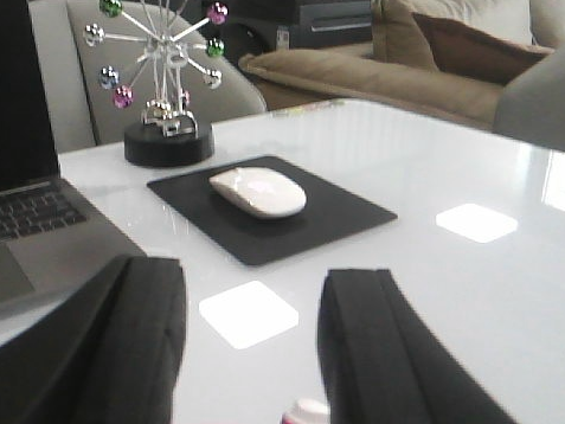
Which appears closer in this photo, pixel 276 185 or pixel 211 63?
pixel 276 185

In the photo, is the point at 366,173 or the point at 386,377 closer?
the point at 386,377

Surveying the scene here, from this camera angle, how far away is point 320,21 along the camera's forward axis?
1.928 m

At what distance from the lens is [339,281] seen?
0.354ft

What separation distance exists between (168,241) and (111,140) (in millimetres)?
430

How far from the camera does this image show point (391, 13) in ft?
5.583

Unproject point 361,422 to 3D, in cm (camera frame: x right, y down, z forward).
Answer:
(1.0, 2.7, 7.8)

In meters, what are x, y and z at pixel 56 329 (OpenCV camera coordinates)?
(-0.034, 0.017, 0.087)

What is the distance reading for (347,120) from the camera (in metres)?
0.837

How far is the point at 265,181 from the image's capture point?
0.550 metres

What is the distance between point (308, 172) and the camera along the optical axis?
641mm

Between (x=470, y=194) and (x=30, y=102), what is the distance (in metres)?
0.448

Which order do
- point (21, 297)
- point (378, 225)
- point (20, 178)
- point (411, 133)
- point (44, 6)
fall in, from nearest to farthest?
point (21, 297) → point (378, 225) → point (20, 178) → point (411, 133) → point (44, 6)

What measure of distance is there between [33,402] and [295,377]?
0.292 metres

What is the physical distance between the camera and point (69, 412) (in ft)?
0.255

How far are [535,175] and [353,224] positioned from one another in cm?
24.9

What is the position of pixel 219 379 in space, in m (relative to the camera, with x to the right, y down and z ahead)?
(-0.037, 0.097, 0.345)

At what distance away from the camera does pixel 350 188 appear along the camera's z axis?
0.607 meters

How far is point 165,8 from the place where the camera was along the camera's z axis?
0.660m

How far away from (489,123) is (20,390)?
4.068ft

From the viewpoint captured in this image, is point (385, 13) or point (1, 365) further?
point (385, 13)

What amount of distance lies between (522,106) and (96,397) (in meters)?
1.014

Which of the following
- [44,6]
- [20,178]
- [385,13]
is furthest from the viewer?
[385,13]
